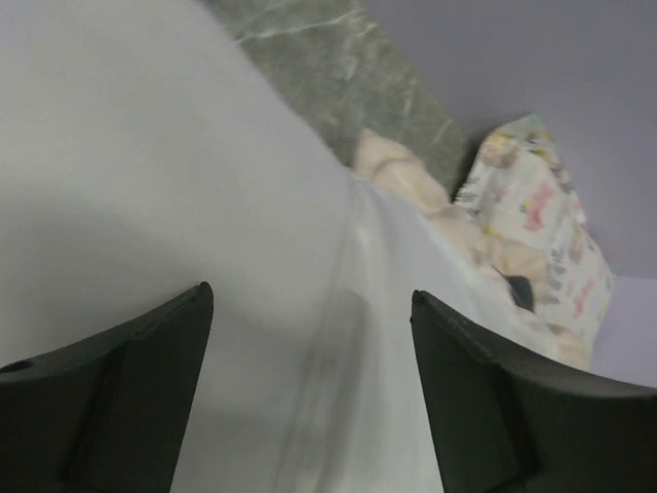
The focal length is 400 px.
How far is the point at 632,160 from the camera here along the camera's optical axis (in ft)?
1.72

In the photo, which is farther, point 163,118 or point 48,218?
point 163,118

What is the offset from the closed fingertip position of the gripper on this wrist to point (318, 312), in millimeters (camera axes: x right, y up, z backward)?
(2, -11, -33)

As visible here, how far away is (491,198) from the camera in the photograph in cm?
54.7

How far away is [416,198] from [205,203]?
0.561ft

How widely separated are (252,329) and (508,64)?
0.46m

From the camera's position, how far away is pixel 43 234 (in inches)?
4.67

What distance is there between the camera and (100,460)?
0.257ft

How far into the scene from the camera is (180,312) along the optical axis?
118 mm

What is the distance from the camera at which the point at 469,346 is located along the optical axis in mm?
91

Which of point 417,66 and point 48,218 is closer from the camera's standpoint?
point 48,218

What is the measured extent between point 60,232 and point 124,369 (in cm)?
6.0

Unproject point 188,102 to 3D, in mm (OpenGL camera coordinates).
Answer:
(-54, 57, -155)

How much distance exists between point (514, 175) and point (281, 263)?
0.48 metres

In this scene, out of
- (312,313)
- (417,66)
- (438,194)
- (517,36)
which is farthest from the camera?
(417,66)

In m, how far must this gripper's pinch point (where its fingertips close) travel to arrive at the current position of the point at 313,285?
0.03

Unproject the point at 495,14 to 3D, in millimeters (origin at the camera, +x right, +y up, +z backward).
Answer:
(174, 243, -412)

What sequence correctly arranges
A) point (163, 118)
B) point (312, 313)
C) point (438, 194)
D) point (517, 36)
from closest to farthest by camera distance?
point (163, 118) → point (312, 313) → point (438, 194) → point (517, 36)

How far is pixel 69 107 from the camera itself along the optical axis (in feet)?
0.41

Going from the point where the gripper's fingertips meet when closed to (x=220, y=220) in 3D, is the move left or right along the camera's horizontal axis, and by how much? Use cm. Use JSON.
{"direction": "left", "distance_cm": 3.6}

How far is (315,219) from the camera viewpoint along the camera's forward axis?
0.19 meters

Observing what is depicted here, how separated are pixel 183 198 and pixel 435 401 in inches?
4.32

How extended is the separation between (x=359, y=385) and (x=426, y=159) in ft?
1.36

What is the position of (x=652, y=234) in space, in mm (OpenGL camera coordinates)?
(538, 24, -656)

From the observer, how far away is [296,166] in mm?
189

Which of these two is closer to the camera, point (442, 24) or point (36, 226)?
point (36, 226)

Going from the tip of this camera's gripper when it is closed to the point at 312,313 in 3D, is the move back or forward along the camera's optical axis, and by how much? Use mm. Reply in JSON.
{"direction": "forward", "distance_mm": 30}
